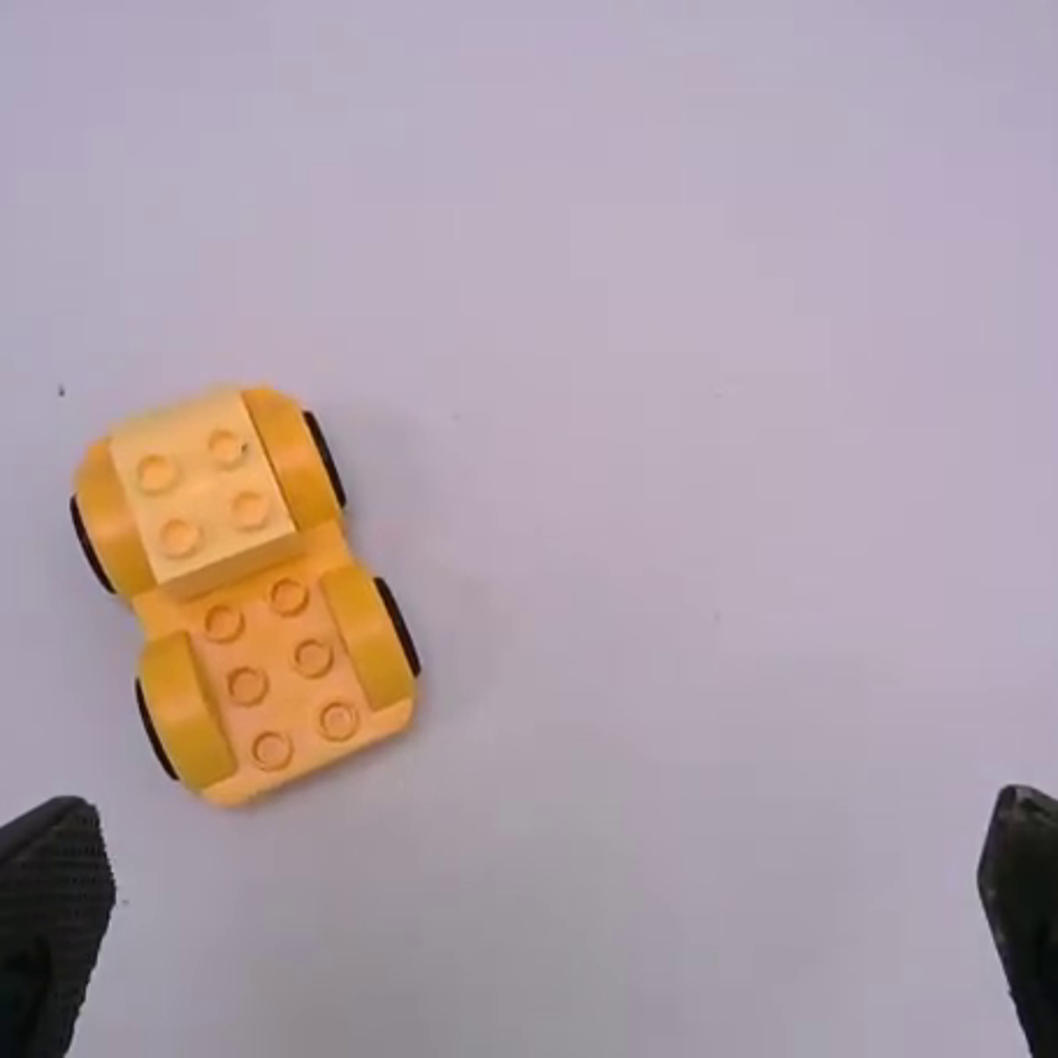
Jaw opening for the car? (Unit: mm) A rough figure will do.
Answer:
50
how long is the car actually, not in the image
(Unit: mm) A rough figure will do.
Answer:
89
Say the depth of the car. (Unit: mm) A rough figure will do.
Answer:
210
